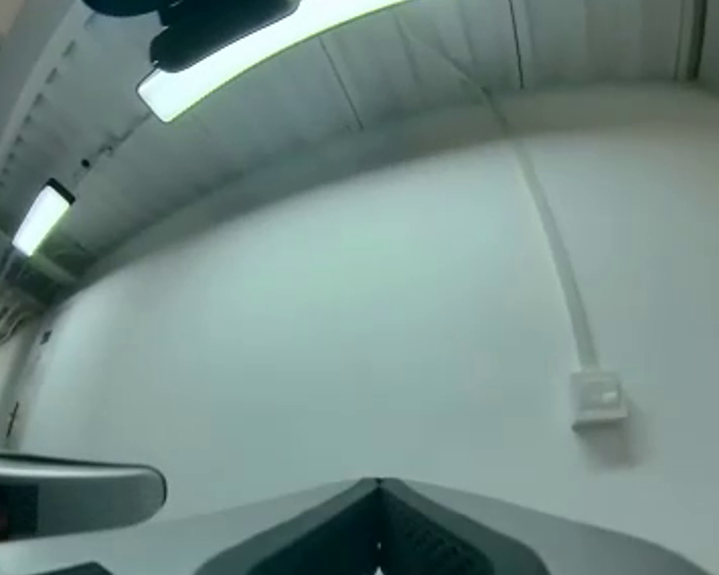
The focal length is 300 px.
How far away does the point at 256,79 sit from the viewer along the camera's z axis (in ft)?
3.835

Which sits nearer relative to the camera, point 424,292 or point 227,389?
point 424,292

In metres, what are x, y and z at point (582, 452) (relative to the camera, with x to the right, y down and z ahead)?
(0.351, 0.253, 0.370)

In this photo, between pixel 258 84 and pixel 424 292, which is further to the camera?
pixel 258 84

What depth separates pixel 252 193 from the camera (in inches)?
55.04

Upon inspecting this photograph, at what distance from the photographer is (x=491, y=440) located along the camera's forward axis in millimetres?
445

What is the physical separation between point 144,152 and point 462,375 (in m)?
1.907

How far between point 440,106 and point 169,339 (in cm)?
140.6

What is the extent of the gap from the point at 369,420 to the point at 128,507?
50.8cm

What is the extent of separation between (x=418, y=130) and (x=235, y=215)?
0.851 m

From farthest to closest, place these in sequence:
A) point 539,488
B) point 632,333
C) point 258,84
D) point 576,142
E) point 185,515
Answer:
point 258,84
point 576,142
point 185,515
point 632,333
point 539,488

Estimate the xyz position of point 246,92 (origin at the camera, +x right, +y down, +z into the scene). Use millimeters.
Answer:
(-498, -862, 1214)

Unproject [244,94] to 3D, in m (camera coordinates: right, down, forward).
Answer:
(-0.509, -0.858, 1.221)

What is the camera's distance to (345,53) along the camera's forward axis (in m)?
1.072

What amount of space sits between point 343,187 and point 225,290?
0.548 meters

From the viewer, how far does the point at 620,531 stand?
10.80 inches

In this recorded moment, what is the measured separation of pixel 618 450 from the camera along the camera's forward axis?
1.127ft

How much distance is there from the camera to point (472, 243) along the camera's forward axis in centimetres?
69.9

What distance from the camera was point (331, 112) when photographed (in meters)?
1.279

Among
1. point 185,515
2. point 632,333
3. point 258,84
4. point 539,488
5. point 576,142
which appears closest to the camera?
point 539,488

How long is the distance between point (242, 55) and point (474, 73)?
0.851m

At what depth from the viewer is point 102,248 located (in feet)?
7.144

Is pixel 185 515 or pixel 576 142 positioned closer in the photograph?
pixel 185 515
